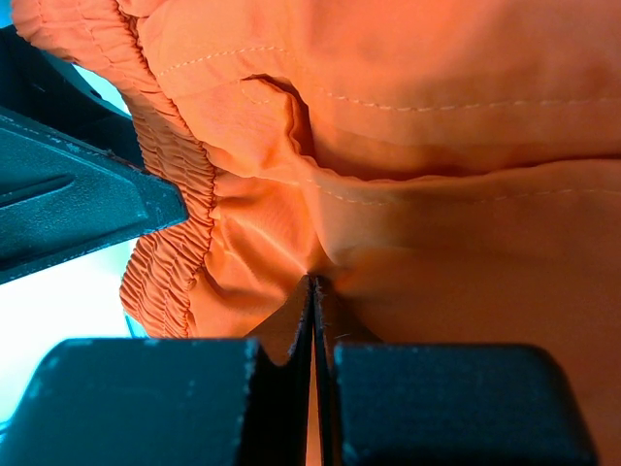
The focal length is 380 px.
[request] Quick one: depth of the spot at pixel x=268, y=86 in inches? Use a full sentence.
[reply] Looking through the camera, the spot at pixel x=268, y=86 is about 5.2 inches away.
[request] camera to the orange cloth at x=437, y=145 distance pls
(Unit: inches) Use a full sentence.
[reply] Seen from the camera, the orange cloth at x=437, y=145 lies at a depth of 4.0 inches.
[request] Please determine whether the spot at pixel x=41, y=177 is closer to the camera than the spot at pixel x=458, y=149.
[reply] no
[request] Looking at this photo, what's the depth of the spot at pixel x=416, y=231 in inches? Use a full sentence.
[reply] The estimated depth of the spot at pixel x=416, y=231 from the camera is 4.4 inches.
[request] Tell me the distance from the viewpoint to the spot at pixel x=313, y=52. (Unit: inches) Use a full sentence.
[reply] The distance from the camera to the spot at pixel x=313, y=52 comes out to 4.3 inches.
